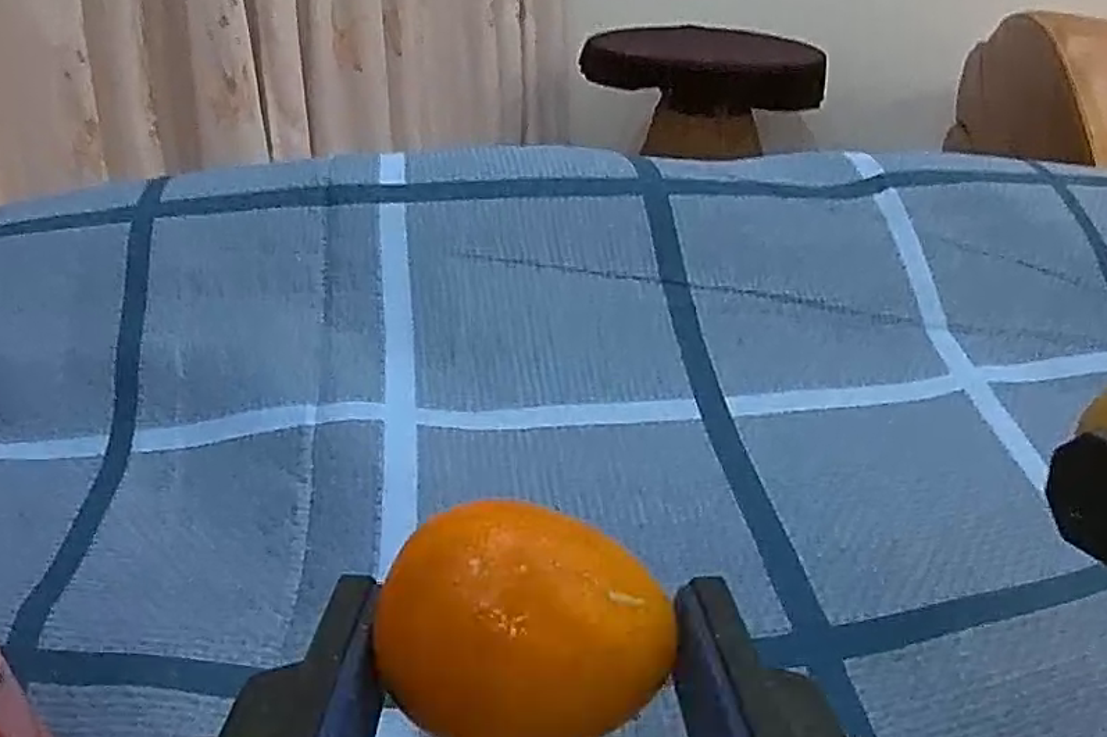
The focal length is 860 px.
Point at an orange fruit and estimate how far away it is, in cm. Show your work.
Pixel: (527, 636)
Edges: (390, 569), (647, 698)
Apparent size = sqrt((647 - 390)^2 + (698 - 569)^2) = 288 px
True size ≈ 3.6 cm
Depth = focal length * true size / apparent size = 860 * 3.6 / 288 = 10.8 cm
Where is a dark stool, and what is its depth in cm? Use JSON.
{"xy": [711, 72], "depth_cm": 185.7}
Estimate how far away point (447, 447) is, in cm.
26.7
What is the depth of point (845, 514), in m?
0.243
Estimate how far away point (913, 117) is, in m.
2.220
